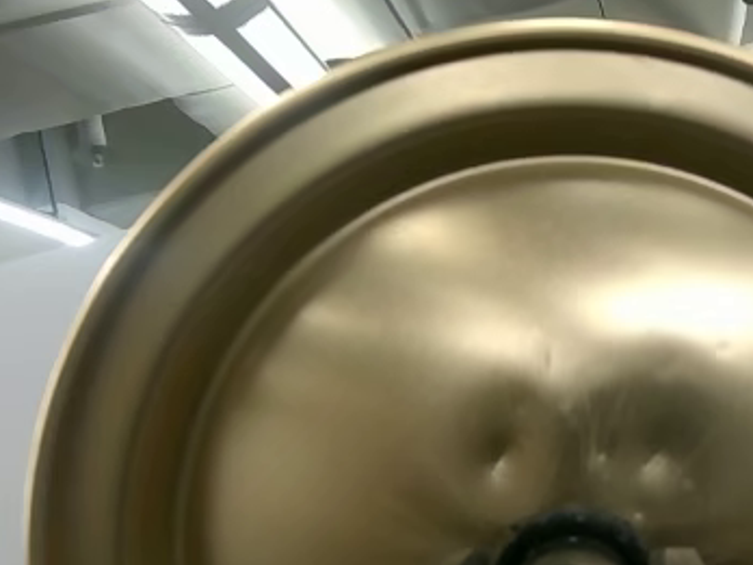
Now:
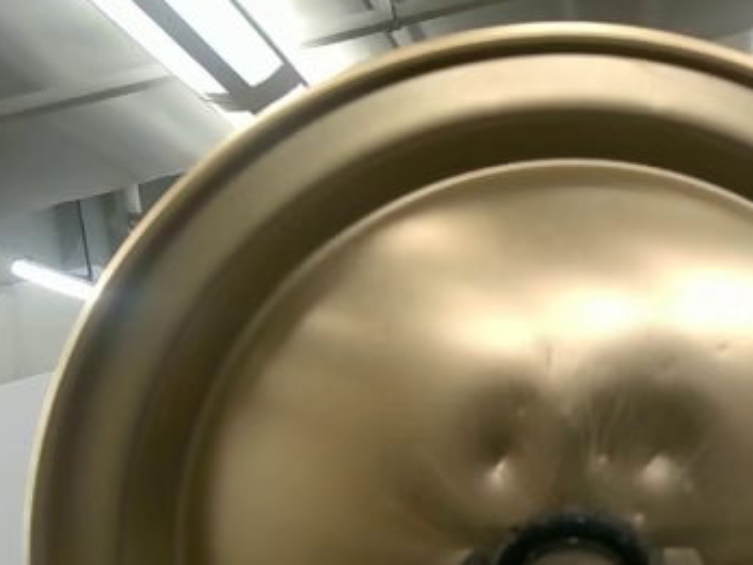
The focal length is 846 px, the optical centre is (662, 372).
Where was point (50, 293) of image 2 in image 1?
[16, 230]
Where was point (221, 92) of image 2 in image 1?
[184, 13]
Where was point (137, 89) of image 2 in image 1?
[95, 10]
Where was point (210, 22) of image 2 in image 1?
out of view
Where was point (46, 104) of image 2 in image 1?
out of view
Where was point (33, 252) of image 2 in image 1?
out of view
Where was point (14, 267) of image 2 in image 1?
out of view
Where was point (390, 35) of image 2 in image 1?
out of view
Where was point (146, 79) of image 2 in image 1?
out of view
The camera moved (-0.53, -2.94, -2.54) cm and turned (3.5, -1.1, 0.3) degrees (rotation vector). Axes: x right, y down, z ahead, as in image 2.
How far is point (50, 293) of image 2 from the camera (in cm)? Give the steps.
Match in image 1: (16, 230)
Lens distortion: too large to triangulate
Depth ≈ 376.8 cm
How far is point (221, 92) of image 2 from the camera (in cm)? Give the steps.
Match in image 1: (184, 13)
Lens distortion: too large to triangulate
Depth ≈ 241.1 cm
